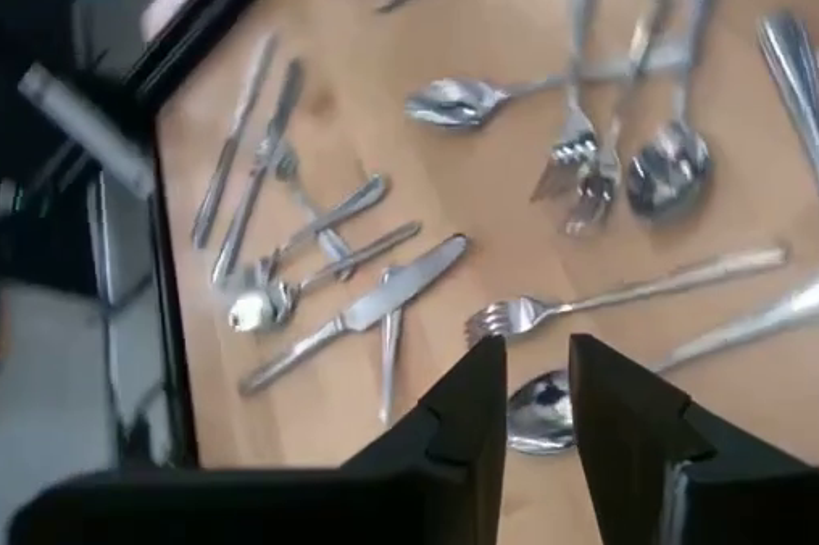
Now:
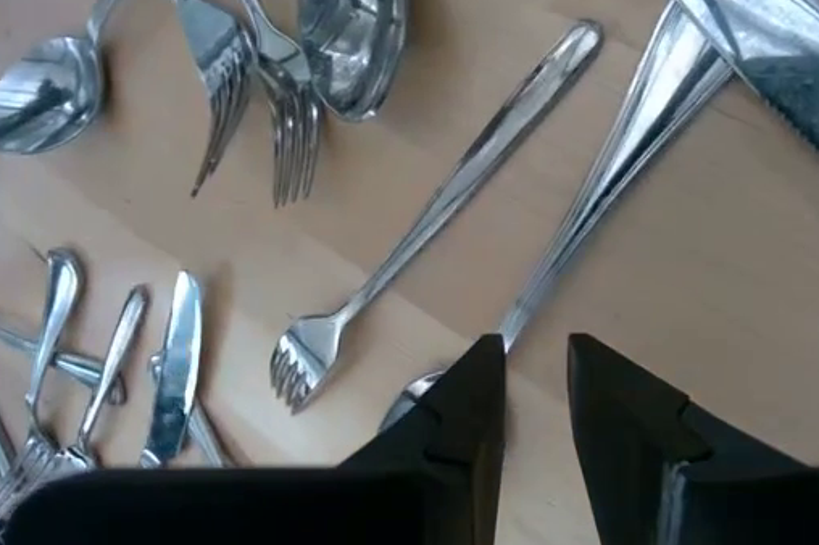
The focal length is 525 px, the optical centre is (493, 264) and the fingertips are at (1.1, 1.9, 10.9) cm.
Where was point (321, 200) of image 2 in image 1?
[579, 243]
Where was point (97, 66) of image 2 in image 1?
[490, 108]
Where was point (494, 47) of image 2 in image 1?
[720, 232]
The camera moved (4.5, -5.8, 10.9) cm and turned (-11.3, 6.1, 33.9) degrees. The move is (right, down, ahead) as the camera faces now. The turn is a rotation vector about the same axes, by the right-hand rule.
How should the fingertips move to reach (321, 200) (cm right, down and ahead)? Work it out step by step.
Same point in image 1: (579, 243)
Lens distortion: small
Corrected for the turn = (579, 243) rotated by (11.3, -6.1, -33.9) degrees = (470, 114)
Shift in x = 470 − 321 = 149 px
Pixels from centre = 470 − 493 = -23 px
Depth = (focal length × move right − pixels from centre × move ahead) / shift = (525 × 4.5 − (-23) × 10.9) / 149 = (2362.5 − (-250.7)) / 149 = 2613.2 / 149 = 17.5 cm
Right of the camera = (x − centre x) × depth / focal length = (321 − 493) × 17.5 / 525 = -5.7 cm
Down from the camera = (y − centre y) × depth / focal length = (200 − 264) × 17.5 / 525 = -2.1 cm
Offset = (right, down, depth) − fingertips = (-5.7, -2.1, 17.5) − (1.1, 1.9, 10.9) = (-6.8, -4.0, 6.6) cm
Would the fingertips close on that exact spot? no
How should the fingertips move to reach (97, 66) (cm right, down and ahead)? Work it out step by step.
Same point in image 1: (490, 108)
Lens distortion: small
Corrected for the turn = (490, 108) rotated by (11.3, -6.1, -33.9) degrees = (308, 38)
Shift in x = 308 − 97 = 211 px
Pixels from centre = 308 − 493 = -185 px
Depth = (focal length × move right − pixels from centre × move ahead) / shift = (525 × 4.5 − (-185) × 10.9) / 211 = (2362.5 − (-2016.5)) / 211 = 4379 / 211 = 20.8 cm
Right of the camera ≈ -15.9 cm
Down from the camera ≈ -7.9 cm
Offset = (right, down, depth) − fingertips = (-15.9, -7.9, 20.8) − (1.1, 1.9, 10.9) = (-17.0, -9.8, 9.9) cm
Would the fingertips close on that exact spot? no
